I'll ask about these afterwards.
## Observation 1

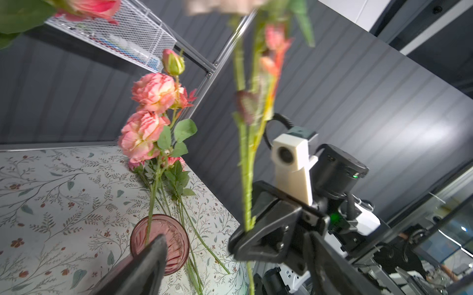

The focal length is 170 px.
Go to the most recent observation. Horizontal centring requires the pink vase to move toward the right.
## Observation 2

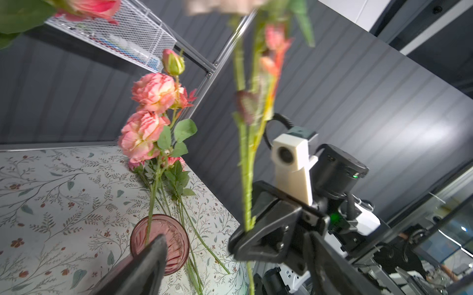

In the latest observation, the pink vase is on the left.
